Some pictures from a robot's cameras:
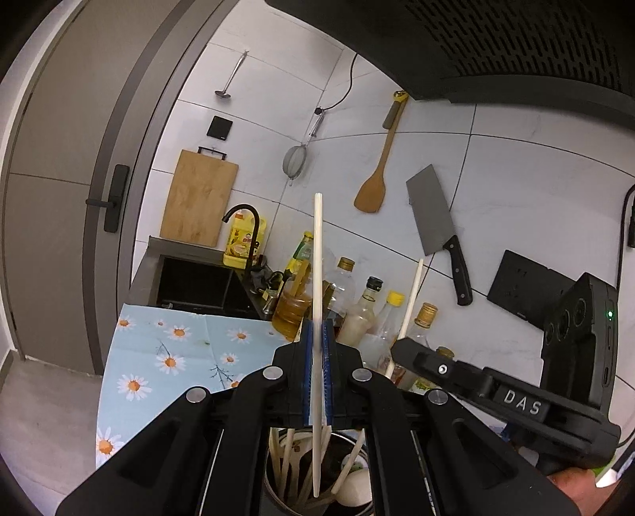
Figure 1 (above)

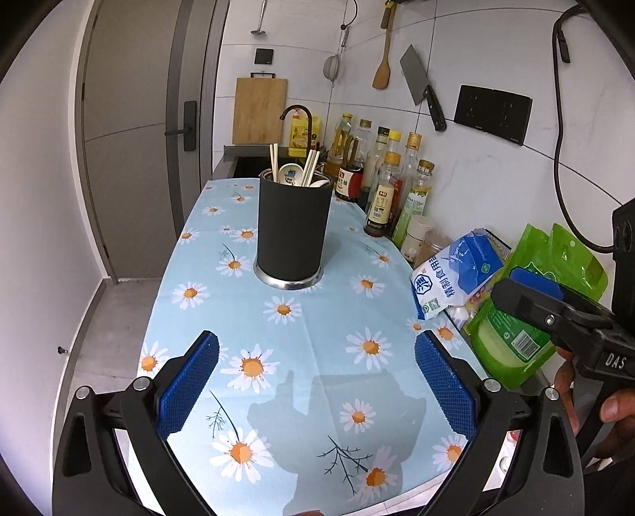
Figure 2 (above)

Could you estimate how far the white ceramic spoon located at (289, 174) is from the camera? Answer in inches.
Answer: About 15 inches.
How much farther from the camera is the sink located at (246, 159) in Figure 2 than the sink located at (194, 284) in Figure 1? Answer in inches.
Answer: 7 inches.
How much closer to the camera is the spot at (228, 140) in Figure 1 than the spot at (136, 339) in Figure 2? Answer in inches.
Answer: 10 inches.
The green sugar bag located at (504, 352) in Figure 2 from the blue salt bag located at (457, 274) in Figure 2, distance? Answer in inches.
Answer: About 6 inches.
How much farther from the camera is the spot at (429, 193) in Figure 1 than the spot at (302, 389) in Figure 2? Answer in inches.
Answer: 8 inches.
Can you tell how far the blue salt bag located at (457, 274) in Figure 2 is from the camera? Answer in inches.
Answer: About 14 inches.
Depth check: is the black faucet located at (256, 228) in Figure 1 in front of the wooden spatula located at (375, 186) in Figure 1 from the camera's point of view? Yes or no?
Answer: No.
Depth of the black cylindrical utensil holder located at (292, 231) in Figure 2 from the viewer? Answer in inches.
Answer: About 13 inches.
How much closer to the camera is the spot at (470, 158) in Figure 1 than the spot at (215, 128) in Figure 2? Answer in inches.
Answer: 26 inches.
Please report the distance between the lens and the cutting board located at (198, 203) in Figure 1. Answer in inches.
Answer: About 35 inches.
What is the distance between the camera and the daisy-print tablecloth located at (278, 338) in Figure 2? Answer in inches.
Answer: About 12 inches.
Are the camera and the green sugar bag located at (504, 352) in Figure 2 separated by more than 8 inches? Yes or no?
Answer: Yes.
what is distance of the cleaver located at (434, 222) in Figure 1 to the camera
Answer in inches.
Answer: About 17 inches.
